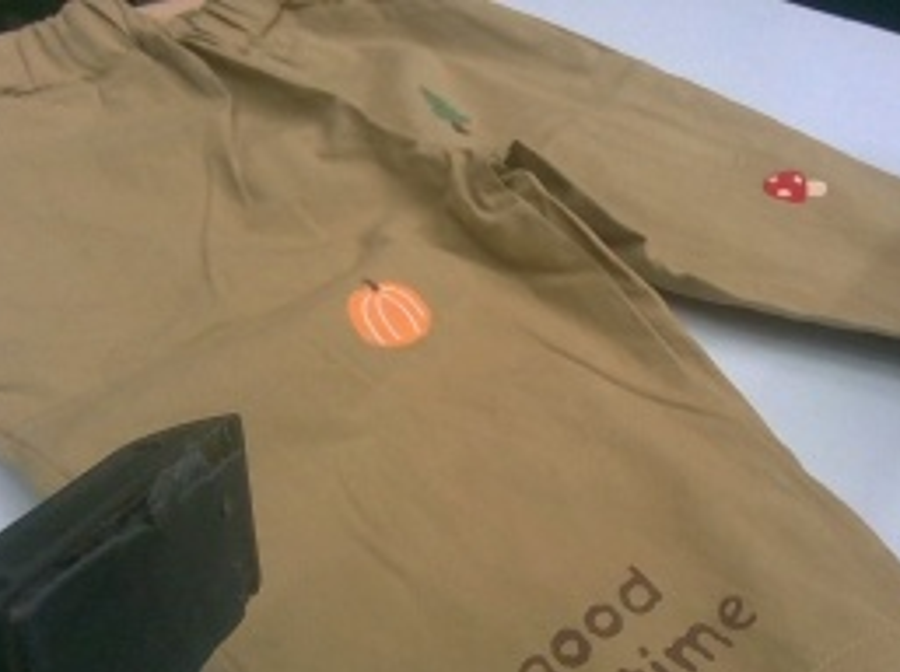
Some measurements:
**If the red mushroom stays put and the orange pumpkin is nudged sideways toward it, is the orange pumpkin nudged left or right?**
right

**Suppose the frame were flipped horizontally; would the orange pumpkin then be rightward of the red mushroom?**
yes

